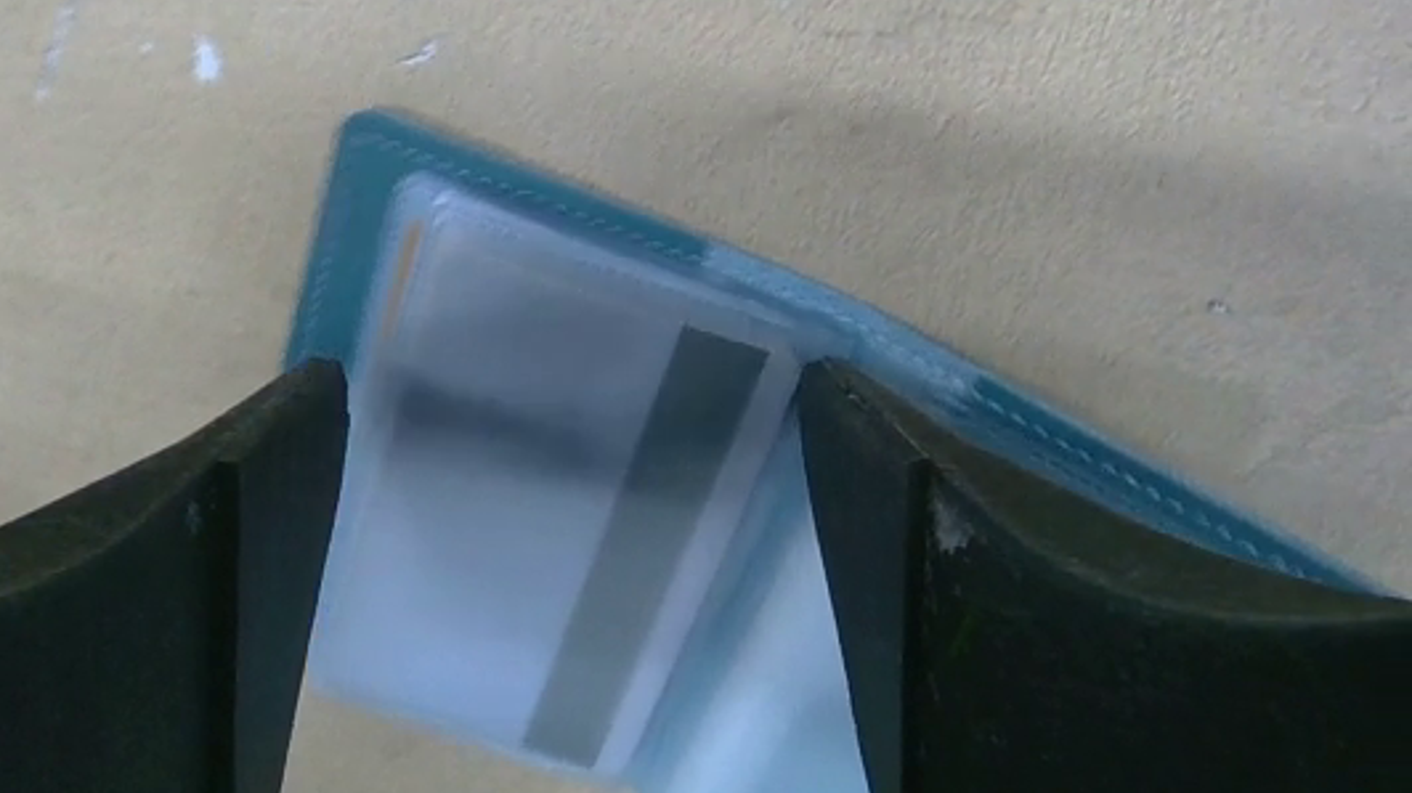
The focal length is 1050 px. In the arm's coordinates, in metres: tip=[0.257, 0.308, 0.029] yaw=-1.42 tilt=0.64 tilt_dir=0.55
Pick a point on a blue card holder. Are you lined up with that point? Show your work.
Blue card holder: pixel (577, 582)
Spot straight below the gripper: (594, 352)
Error right in the image ~ -0.003 m
Error up in the image ~ -0.043 m
Image right, in the arm's axes = (cos(yaw), sin(yaw)) = (cos(-1.42), sin(-1.42)) = (0.150, -0.989)
Image up, in the arm's axes = (-sin(yaw), cos(yaw)) = (0.989, 0.150)
Move = error right * image right + error up * image up = -0.003 * (0.150, -0.989) + (-0.043) * (0.989, 0.150) = (-0.043, -0.003) m
Target = tip + move = (0.257, 0.308) + (-0.043, -0.003) = (0.214, 0.305) m
Distance to move = sqrt((-0.043)**2 + (-0.003)**2) = 0.043 m
Lined up (within 0.02 m)? 0.043 >= 0.02, so no
